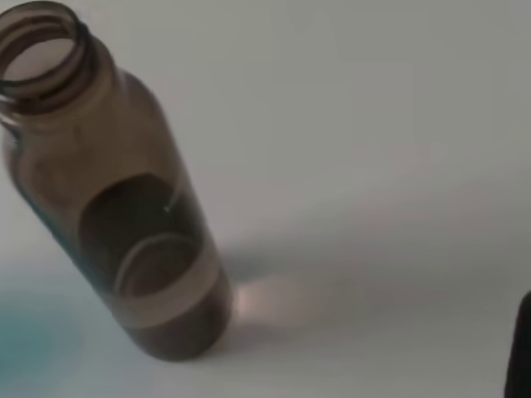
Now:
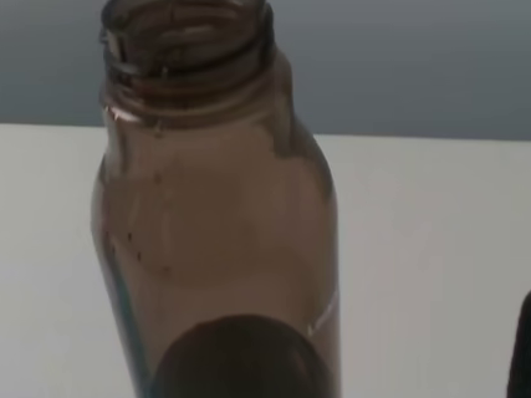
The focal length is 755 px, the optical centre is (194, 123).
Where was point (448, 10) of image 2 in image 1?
out of view
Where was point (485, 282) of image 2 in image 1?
[328, 106]
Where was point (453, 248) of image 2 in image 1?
[304, 80]
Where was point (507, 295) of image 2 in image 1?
[343, 113]
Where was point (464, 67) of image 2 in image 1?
out of view
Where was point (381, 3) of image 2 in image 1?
out of view
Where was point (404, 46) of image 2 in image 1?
out of view
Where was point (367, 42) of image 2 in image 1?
out of view
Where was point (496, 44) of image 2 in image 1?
out of view
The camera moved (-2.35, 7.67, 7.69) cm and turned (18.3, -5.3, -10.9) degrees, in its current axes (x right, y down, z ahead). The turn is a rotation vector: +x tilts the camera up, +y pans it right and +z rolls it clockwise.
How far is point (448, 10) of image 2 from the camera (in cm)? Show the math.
Same point in image 1: out of view, so can't triangulate
Depth ≈ 51.2 cm
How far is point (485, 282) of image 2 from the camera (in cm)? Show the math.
Same point in image 1: (328, 106)
Lens distortion: small
With the camera's turn undone = (328, 106) rotated by (-18.3, 5.3, 10.9) degrees = (387, 390)
Disparity in y = 390 - 282 = 108 px
Pixels from centre = 390 - 123 = 267 px
Depth = (focal length × move down - pixels from centre × move ahead) / disparity = (755 × 7.67 - 267 × 7.69) / 108 = (5790.85 - 2053.23) / 108 = 3737.62 / 108 = 34.6 cm
